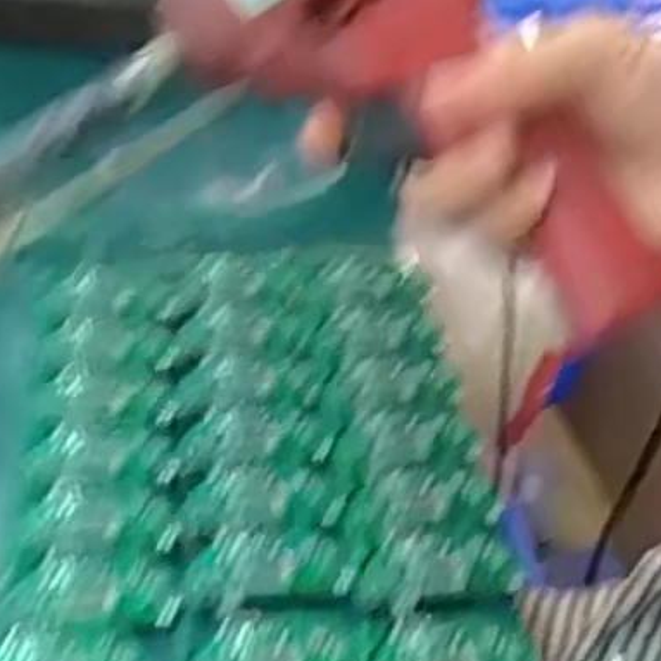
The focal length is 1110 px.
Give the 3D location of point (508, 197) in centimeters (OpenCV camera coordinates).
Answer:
(4.7, -3.5, 29.3)

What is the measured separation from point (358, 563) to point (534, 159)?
12.8 centimetres

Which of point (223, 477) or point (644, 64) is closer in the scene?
point (644, 64)

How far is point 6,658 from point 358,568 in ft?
0.328

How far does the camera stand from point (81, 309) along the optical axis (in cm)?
39.5

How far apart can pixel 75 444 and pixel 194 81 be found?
0.121 meters

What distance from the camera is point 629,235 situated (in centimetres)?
30.5

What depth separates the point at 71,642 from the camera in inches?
12.01

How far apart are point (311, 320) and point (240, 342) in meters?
0.027

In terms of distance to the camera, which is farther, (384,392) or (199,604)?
(384,392)

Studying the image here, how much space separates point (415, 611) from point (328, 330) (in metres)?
0.112

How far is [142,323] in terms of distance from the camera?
1.286 feet

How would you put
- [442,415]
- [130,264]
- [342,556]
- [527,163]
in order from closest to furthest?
[527,163], [342,556], [442,415], [130,264]

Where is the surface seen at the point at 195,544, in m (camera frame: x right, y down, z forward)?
(-0.040, 0.063, 0.331)

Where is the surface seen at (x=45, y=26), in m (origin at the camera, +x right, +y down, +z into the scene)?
(-0.131, -0.140, 0.512)

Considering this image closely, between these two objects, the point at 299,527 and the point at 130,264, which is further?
the point at 130,264

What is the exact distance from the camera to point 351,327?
15.52 inches

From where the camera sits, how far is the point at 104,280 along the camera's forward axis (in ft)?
1.337

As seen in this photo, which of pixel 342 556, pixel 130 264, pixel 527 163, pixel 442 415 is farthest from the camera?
pixel 130 264

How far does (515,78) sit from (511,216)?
0.120ft

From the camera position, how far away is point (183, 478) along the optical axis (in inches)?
13.60

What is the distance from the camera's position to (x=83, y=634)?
0.308 m

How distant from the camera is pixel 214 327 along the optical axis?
0.393 metres
